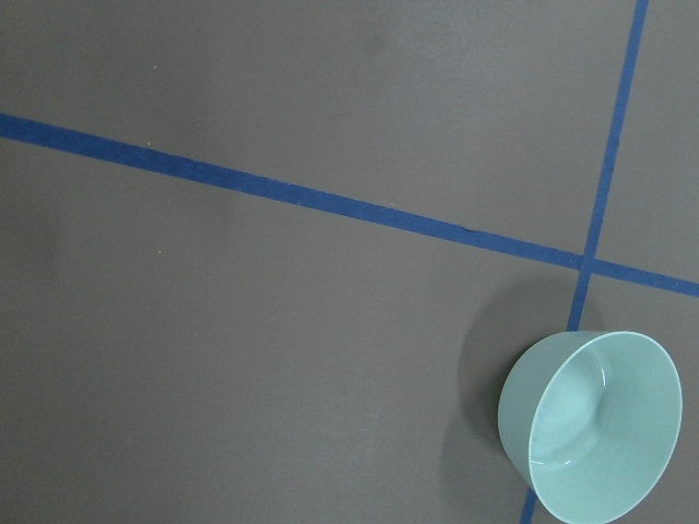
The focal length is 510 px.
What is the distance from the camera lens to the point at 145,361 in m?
0.247

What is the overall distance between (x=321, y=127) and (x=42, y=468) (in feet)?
0.700

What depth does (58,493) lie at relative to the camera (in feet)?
0.790

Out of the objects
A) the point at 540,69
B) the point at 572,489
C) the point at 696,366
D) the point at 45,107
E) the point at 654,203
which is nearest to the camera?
the point at 45,107

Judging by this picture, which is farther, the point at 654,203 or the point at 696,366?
the point at 696,366

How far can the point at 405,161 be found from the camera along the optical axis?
28.1cm

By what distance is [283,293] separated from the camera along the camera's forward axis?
266 millimetres

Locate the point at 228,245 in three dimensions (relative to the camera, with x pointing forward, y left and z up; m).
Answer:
(0.254, 0.060, 0.010)

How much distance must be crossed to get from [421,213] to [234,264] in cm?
10.8

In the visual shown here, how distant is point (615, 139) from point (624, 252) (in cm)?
7.6

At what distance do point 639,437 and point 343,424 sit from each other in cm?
20.1

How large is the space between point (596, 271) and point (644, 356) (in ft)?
0.198

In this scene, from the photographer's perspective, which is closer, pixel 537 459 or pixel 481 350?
pixel 481 350

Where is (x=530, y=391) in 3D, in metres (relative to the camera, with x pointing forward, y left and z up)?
(0.290, -0.103, -0.073)

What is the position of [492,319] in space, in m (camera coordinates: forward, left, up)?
(0.313, -0.088, -0.034)

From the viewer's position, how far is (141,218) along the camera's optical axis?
9.40 inches

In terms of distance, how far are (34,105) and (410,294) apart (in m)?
0.205

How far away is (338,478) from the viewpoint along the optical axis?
0.290 metres

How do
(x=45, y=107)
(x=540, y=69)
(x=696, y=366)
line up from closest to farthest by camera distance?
(x=45, y=107)
(x=540, y=69)
(x=696, y=366)

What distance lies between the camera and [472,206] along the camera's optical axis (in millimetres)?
299

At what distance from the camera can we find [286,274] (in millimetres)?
266

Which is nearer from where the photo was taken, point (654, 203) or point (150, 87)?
point (150, 87)

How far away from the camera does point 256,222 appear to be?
0.257m
